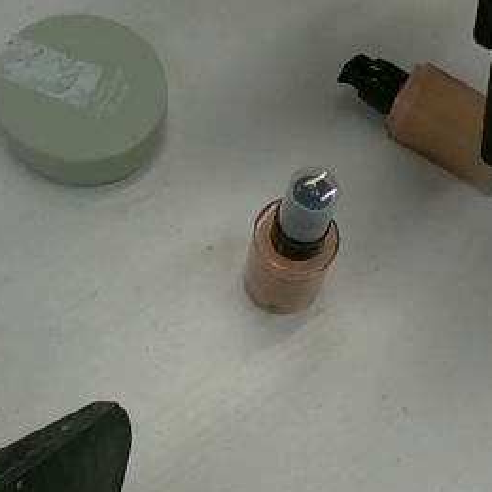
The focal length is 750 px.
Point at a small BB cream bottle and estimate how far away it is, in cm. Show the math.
Location: (294, 246)
Opposite edges: (255, 230), (338, 249)
Apparent size = √((338 − 255)² + (249 − 230)²) = 85 px
True size ≈ 3.5 cm
Distance from the camera = focal length × true size ÷ apparent size = 750 × 3.5 ÷ 85 = 30.9 cm
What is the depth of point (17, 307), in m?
0.329
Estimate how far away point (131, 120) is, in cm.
33.5
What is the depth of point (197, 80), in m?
0.380
